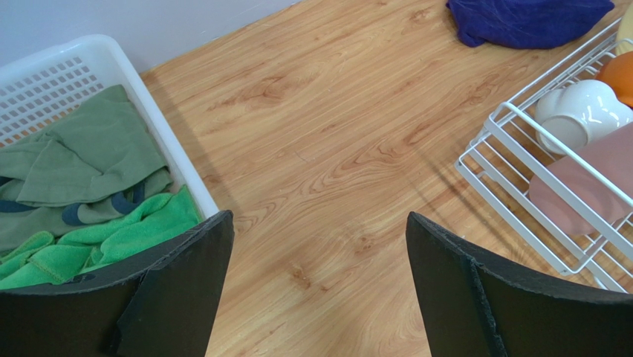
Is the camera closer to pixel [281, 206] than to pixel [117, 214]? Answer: No
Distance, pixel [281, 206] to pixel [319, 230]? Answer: 60 millimeters
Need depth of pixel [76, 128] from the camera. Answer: 399 millimeters
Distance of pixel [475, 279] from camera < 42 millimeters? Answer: No
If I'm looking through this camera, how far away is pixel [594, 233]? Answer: 402 millimeters
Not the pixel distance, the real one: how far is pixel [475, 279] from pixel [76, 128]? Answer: 478 millimeters
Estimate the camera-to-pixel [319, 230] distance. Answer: 409 millimeters
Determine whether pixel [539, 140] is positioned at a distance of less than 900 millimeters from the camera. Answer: Yes
